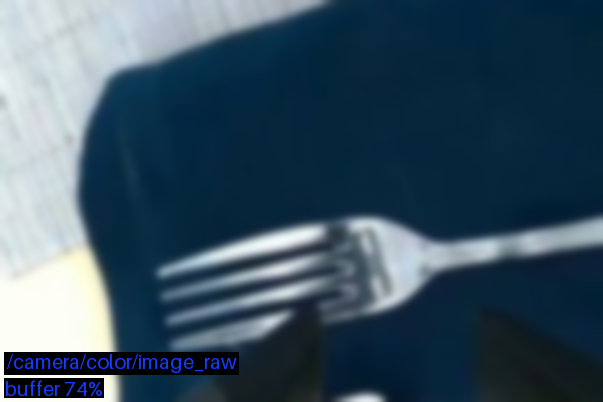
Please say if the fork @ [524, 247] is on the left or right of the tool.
Right.
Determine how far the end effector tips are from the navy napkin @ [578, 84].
8.8 centimeters.
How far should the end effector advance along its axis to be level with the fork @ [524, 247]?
5.2 centimeters.
